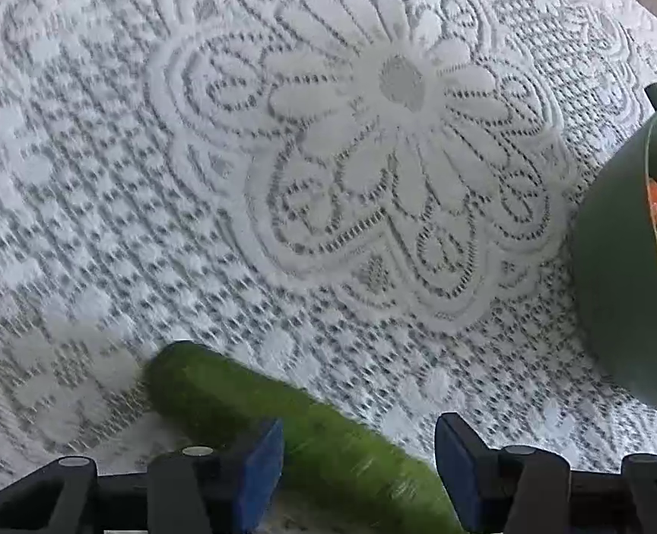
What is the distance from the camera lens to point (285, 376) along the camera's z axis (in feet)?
0.73

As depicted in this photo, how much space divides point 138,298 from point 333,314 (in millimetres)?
82

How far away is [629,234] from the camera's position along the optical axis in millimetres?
240

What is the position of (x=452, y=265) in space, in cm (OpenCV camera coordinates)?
(6.1, -0.1, 27.5)

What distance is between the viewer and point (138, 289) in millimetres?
210

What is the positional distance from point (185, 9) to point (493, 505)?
0.26 meters

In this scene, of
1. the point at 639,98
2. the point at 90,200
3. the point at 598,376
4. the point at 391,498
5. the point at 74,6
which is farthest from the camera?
the point at 639,98

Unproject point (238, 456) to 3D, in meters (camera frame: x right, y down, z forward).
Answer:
(-0.018, 0.037, 0.106)

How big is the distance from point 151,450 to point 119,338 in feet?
0.14

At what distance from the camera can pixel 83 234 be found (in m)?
0.21

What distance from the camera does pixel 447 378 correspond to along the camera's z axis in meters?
0.25

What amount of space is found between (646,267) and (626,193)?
40mm

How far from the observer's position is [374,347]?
24.4 cm

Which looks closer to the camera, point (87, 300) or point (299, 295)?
point (87, 300)

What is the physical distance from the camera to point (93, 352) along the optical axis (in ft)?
0.64

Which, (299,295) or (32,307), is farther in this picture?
(299,295)

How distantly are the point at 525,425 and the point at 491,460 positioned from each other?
0.575 feet

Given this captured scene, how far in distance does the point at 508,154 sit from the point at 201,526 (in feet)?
0.95

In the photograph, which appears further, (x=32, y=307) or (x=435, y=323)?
(x=435, y=323)

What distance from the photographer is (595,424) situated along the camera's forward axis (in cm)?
28.4

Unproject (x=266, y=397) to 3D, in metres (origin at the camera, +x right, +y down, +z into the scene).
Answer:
(-0.021, 0.044, 0.190)

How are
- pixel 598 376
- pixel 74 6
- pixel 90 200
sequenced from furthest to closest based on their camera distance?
1. pixel 598 376
2. pixel 74 6
3. pixel 90 200

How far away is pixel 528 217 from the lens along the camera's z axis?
0.31 m
